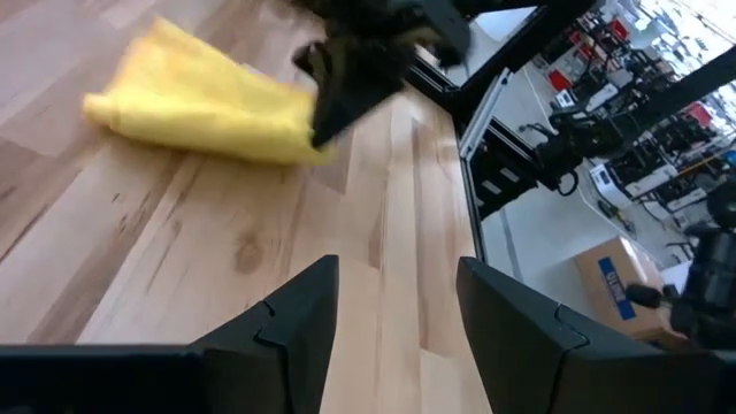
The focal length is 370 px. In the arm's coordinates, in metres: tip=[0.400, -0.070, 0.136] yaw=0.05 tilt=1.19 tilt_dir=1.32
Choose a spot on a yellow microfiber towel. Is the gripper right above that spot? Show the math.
Yellow microfiber towel: at (182, 101)
Spot straight below the gripper: (221, 401)
Error right in the image ≈ -0.089 m
Error up in the image ≈ 0.170 m
Image right, in the arm's axes = (cos(yaw), sin(yaw)) = (cos(0.05), sin(0.05)) = (0.999, 0.050)
Image up, in the arm's axes = (-sin(yaw), cos(yaw)) = (-0.050, 0.999)
Move = error right × image right + error up × image up = -0.089 × (0.999, 0.050) + 0.170 × (-0.050, 0.999) = (-0.097, 0.165) m
New position = tip + move = (0.400, -0.070) + (-0.097, 0.165) = (0.303, 0.095) m
Distance to move = √((-0.097)² + 0.165²) = 0.191 m
Lined up (within 0.02 m)? 0.191 ≥ 0.02, so no
